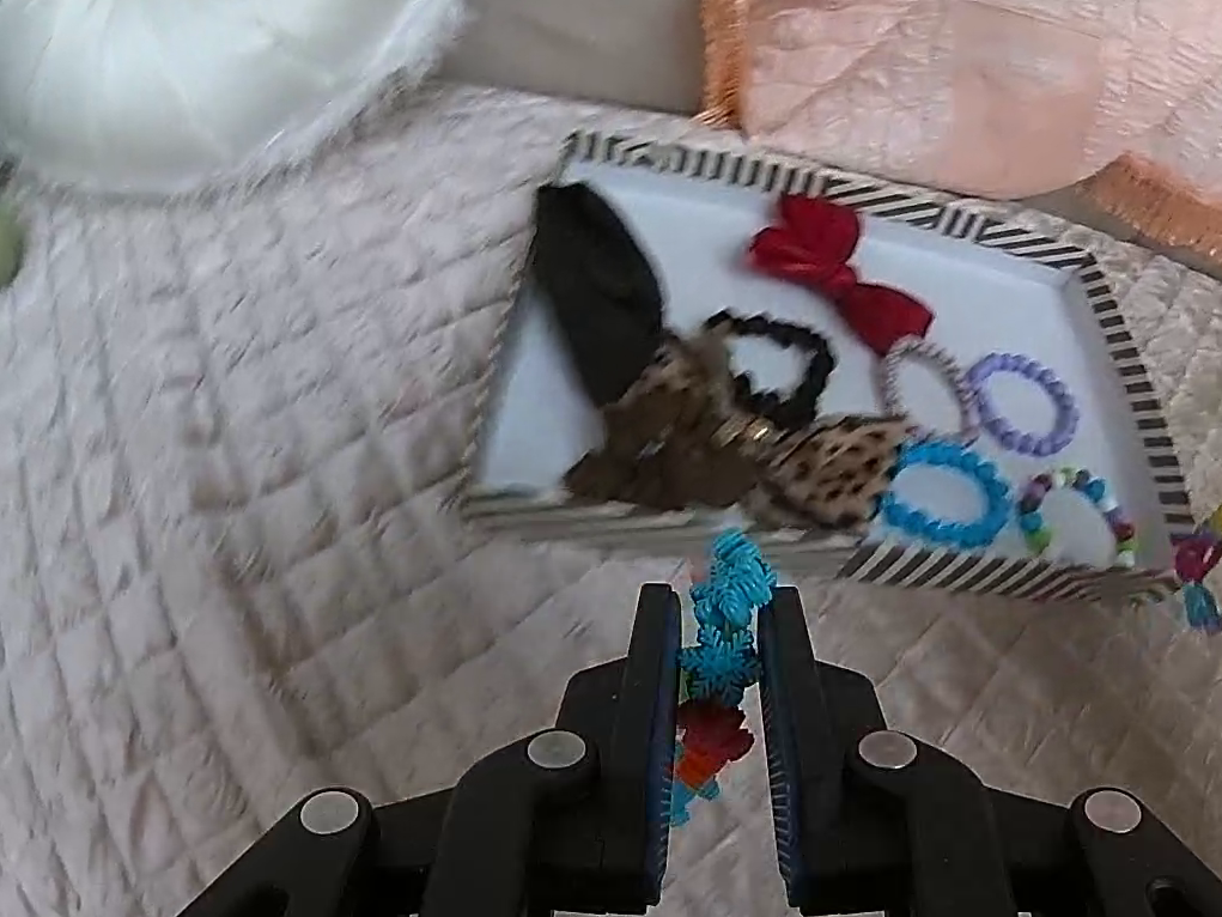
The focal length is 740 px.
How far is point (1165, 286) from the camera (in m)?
0.50
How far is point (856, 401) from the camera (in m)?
0.35
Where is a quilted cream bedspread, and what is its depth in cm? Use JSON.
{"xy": [181, 580], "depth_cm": 22.8}
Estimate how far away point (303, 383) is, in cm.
29.5
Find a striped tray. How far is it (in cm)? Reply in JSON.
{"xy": [520, 401], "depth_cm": 30.9}
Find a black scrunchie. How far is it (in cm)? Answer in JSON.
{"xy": [593, 271], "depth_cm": 30.3}
